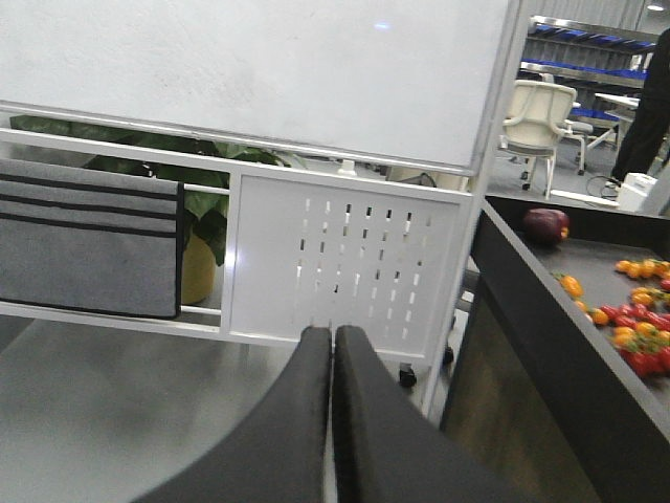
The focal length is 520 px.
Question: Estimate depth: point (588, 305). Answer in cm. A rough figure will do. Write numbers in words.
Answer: eighty-two centimetres

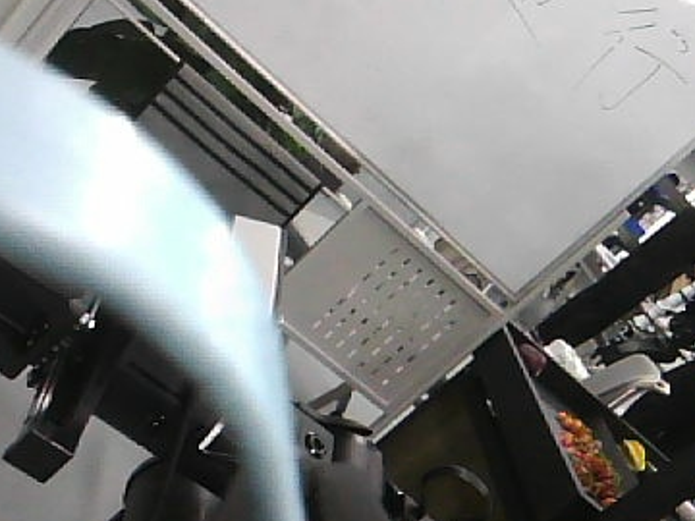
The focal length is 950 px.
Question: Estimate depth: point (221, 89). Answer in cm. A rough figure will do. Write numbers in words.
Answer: two hundred six centimetres

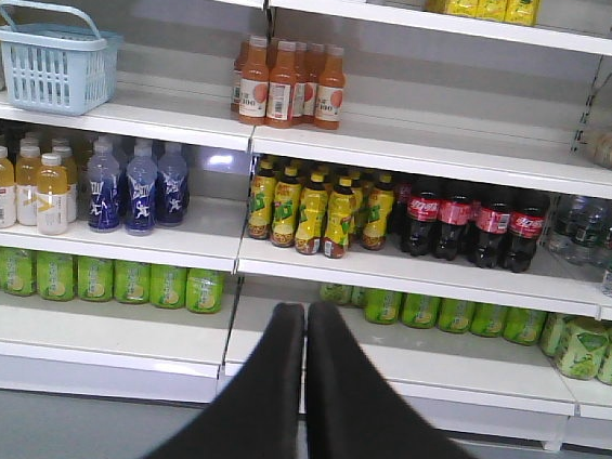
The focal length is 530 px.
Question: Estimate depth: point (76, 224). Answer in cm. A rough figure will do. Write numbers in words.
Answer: one hundred thirty-one centimetres

